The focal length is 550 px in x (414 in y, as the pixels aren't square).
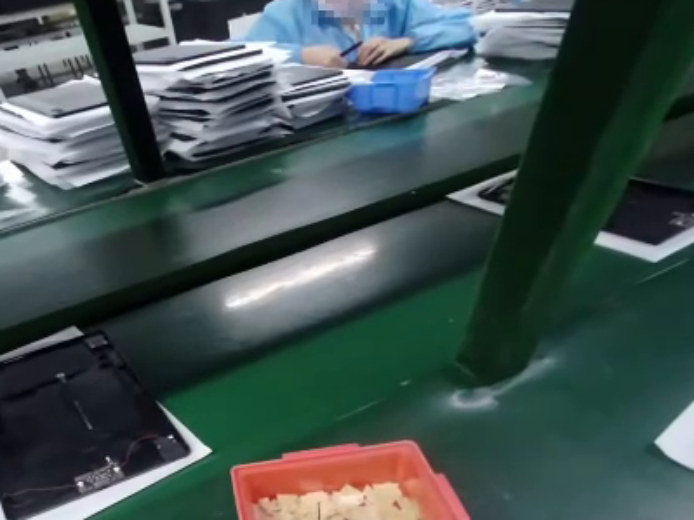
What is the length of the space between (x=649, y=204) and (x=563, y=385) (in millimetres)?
436

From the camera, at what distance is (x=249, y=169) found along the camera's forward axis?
107.0cm

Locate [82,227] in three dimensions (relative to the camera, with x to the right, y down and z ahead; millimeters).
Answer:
(-413, -74, 851)

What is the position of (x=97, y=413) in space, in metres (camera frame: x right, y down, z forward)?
(-0.223, 0.178, 0.445)

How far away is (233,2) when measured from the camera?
3341 millimetres

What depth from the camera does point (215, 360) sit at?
20.47 inches

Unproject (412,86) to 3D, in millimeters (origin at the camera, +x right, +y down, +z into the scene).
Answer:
(101, -398, 1198)

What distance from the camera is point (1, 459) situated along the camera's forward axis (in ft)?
1.271

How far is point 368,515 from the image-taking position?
34.2cm

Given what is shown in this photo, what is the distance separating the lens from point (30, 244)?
2.579 feet

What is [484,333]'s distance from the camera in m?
0.453

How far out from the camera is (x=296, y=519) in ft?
1.095

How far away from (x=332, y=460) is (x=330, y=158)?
3.017 feet

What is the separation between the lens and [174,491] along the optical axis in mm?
366

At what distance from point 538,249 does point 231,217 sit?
0.721 metres
